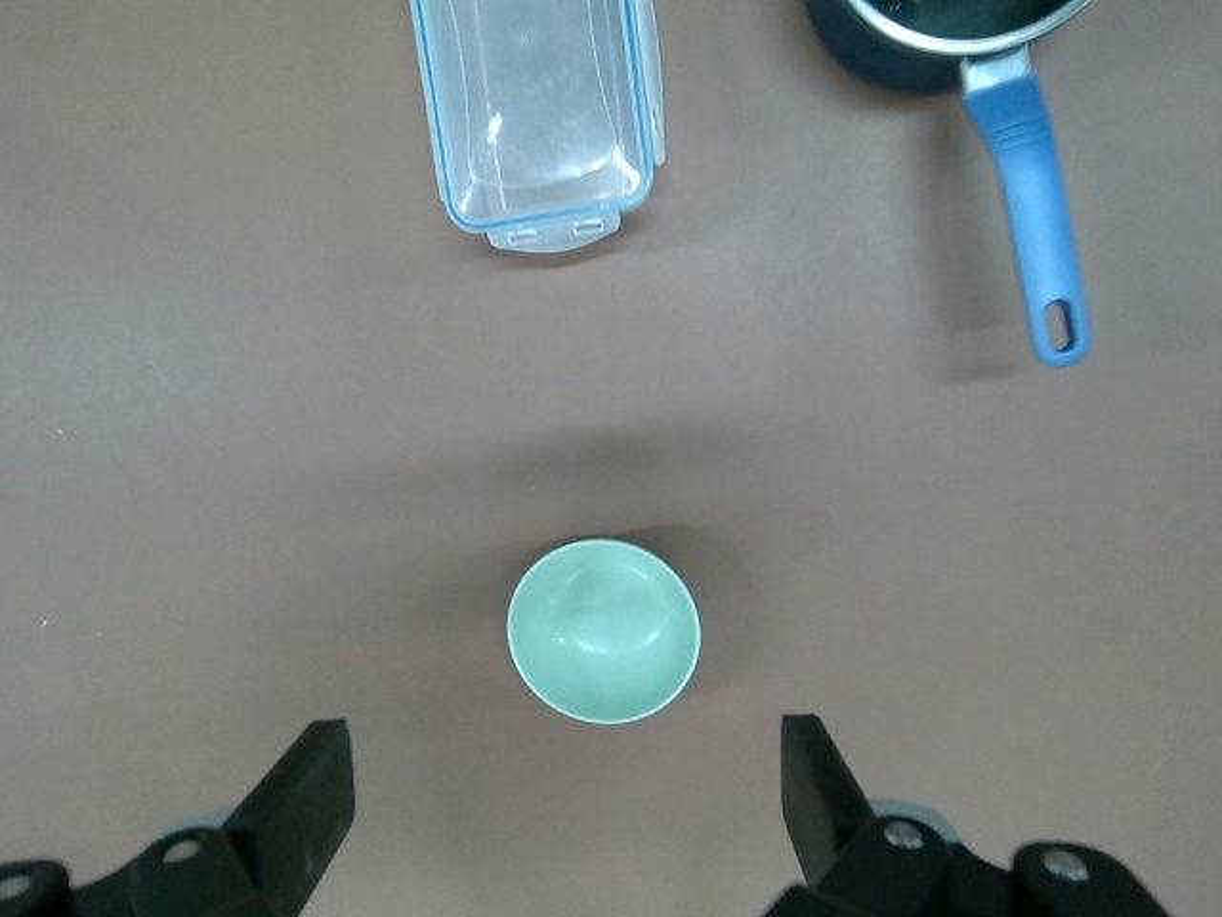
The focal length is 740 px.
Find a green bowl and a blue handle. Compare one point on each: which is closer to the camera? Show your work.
Green bowl: at (604, 621), depth ≈ 55.7 cm
Blue handle: at (1007, 109), depth ≈ 39.7 cm
Comparison: 39.7 < 55.7
Closer to the camera: blue handle
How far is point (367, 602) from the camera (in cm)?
58.4
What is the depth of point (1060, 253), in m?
0.40
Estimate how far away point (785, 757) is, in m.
0.15
